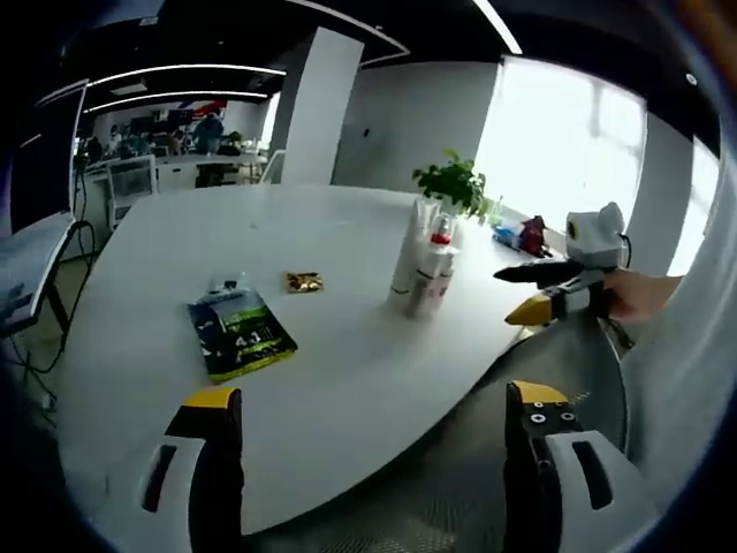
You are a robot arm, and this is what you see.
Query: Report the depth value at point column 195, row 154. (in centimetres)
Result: around 217.0 cm
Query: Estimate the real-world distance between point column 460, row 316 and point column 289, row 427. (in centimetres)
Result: around 35.0 cm
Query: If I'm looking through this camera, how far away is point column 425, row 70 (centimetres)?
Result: around 235.0 cm
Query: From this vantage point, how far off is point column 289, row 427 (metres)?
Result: around 0.193 m
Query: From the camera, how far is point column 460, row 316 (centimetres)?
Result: around 43.4 cm
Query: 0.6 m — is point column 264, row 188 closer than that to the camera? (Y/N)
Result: N
